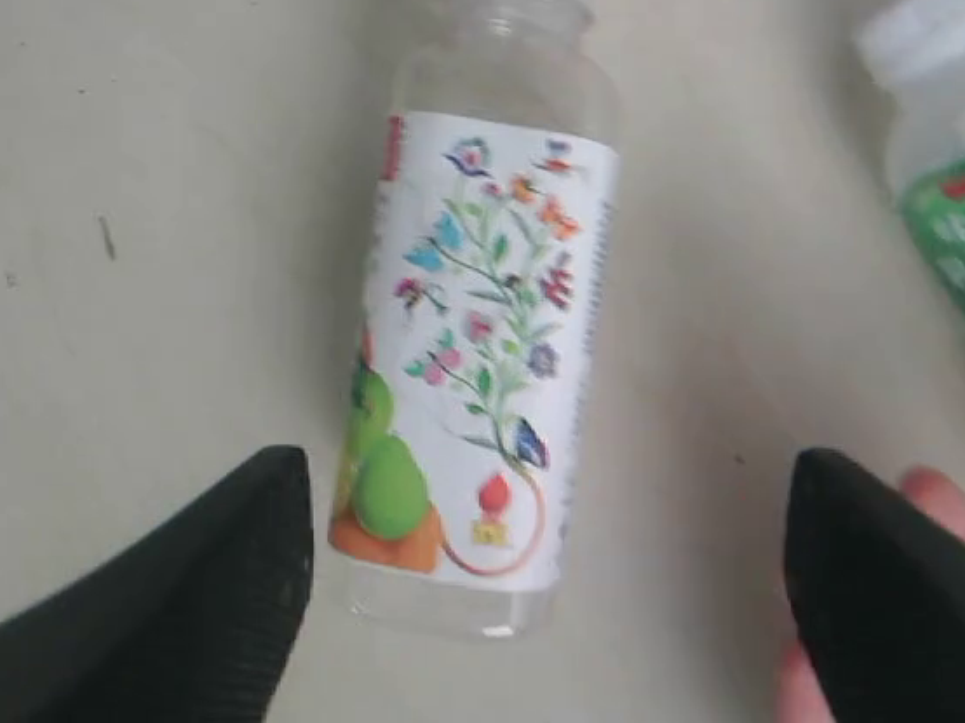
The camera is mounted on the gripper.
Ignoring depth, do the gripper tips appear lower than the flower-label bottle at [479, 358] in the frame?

yep

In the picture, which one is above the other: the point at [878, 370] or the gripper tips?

the point at [878, 370]

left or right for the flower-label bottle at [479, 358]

left

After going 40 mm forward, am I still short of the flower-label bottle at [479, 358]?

yep

